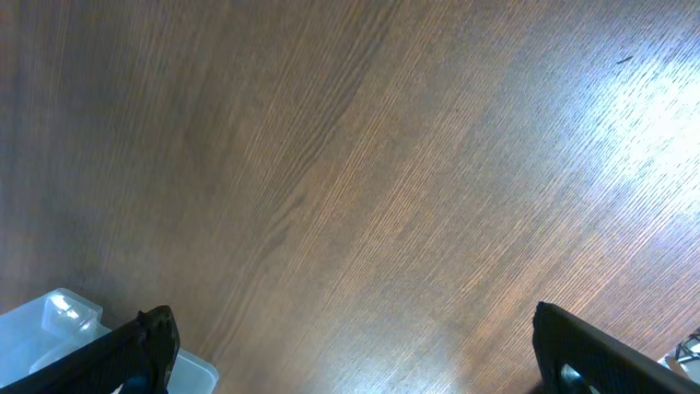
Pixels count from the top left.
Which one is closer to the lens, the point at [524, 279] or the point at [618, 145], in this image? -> The point at [618, 145].
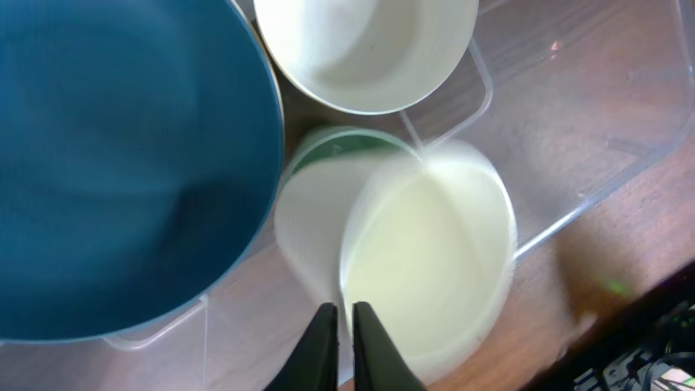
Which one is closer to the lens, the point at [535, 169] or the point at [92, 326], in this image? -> The point at [92, 326].
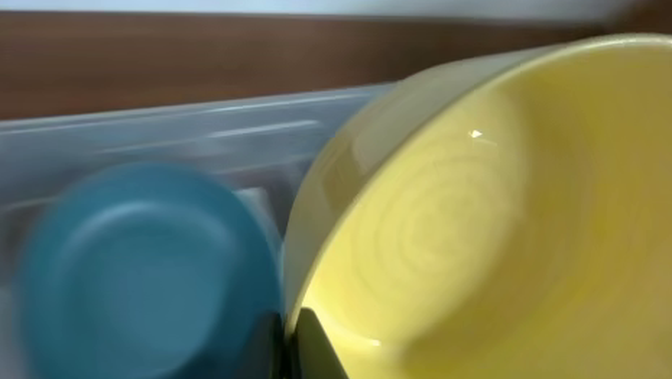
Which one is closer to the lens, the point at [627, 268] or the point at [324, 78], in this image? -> The point at [627, 268].
